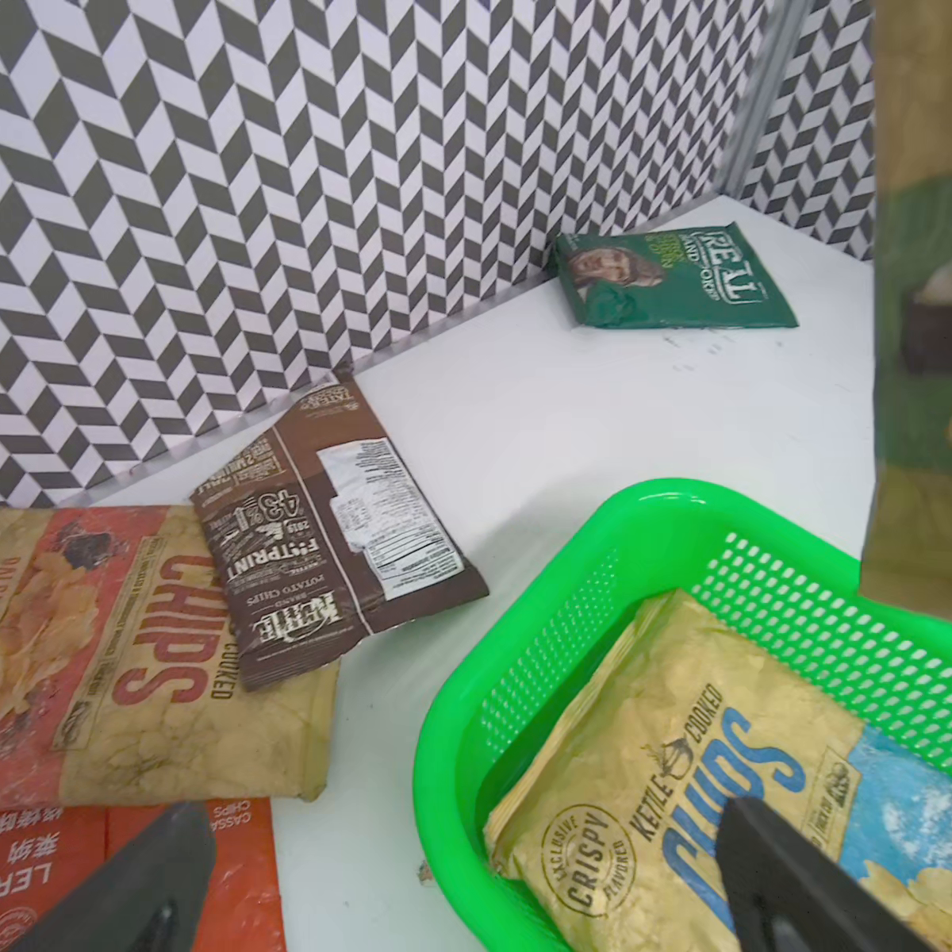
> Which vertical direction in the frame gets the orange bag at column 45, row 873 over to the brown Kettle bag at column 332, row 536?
up
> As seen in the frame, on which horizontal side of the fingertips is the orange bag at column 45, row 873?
left
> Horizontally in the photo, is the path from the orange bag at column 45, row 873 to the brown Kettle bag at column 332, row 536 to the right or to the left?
right
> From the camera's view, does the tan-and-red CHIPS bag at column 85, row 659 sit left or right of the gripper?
left
